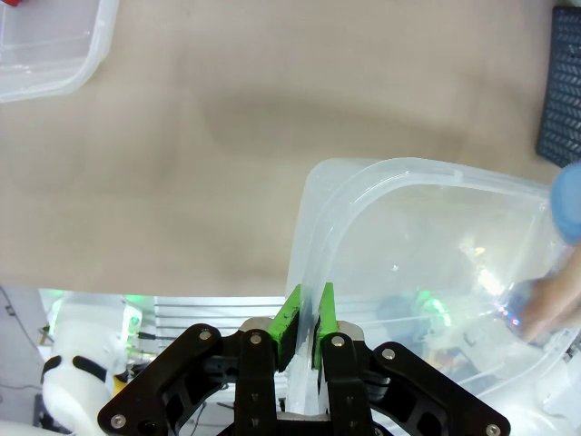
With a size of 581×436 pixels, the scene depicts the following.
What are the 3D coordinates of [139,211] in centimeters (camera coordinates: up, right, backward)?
(1.3, -17.1, -34.6)

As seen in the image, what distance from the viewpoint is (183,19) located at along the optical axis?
0.267m

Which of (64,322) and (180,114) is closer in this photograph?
(180,114)

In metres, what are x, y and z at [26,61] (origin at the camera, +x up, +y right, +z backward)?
(0.169, -0.277, -0.233)

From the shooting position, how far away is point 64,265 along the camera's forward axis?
35.0 centimetres

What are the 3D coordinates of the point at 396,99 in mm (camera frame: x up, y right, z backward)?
(146, 125, -359)

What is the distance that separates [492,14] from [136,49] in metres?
0.449

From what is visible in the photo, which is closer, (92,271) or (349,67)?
(349,67)

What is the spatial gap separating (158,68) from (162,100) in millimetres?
33

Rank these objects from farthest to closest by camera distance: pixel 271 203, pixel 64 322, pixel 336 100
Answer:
pixel 64 322, pixel 271 203, pixel 336 100

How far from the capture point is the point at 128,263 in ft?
1.222

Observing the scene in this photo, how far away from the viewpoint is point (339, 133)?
0.363m

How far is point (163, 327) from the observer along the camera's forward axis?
607 mm

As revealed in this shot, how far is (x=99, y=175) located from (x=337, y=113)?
27.2 centimetres

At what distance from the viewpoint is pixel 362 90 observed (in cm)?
34.5

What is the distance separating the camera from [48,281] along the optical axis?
353 millimetres

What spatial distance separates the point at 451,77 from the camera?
0.360 meters

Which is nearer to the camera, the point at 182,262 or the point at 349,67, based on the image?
the point at 349,67

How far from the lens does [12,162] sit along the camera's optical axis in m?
0.275

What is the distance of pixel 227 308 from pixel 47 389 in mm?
373

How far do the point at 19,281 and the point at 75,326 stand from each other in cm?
13.4

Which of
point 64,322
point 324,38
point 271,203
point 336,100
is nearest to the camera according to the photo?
point 324,38
